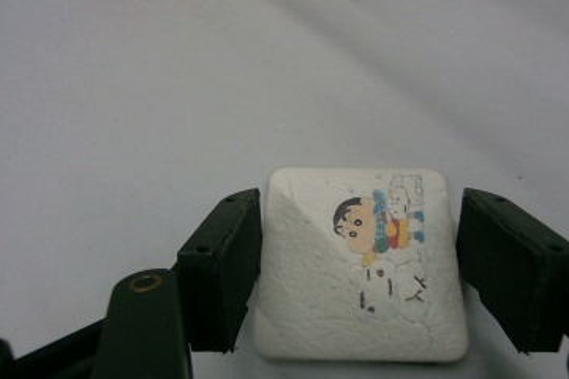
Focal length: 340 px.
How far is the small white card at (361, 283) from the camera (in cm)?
10.2
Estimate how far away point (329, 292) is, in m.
0.098
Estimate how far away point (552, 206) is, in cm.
11.4
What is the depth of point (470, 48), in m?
0.145
